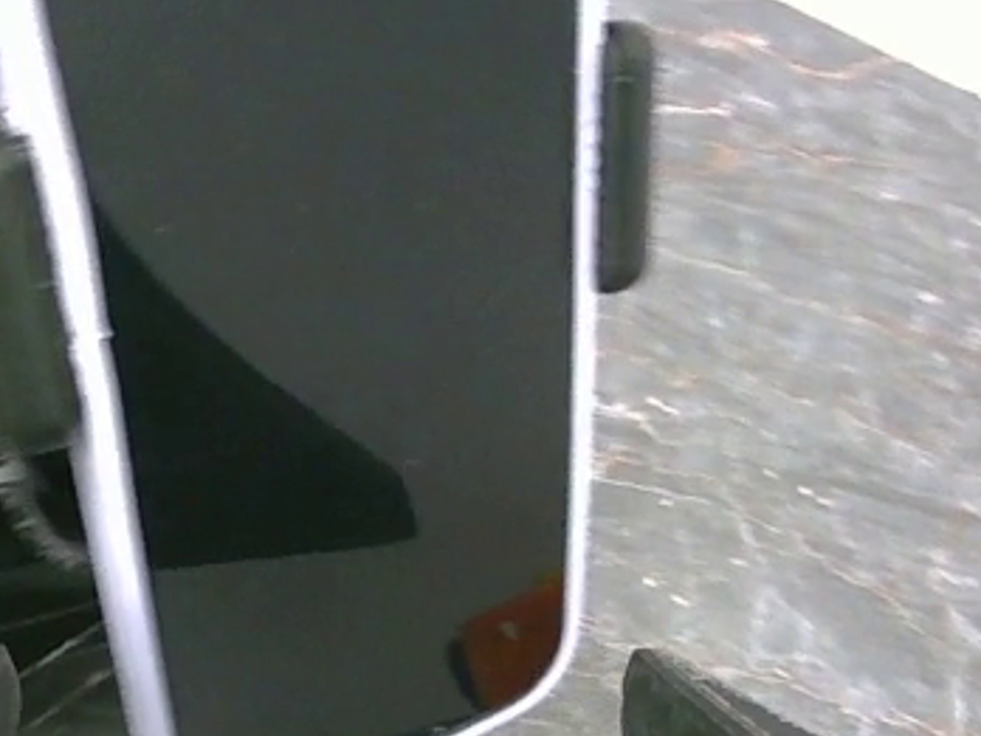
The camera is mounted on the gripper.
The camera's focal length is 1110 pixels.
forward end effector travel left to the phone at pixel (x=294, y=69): 29 millimeters.
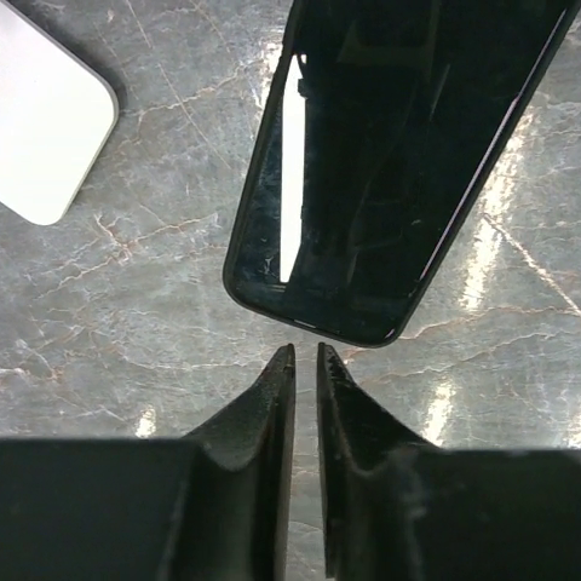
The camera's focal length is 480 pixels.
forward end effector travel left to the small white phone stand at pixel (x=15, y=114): 70 millimeters.
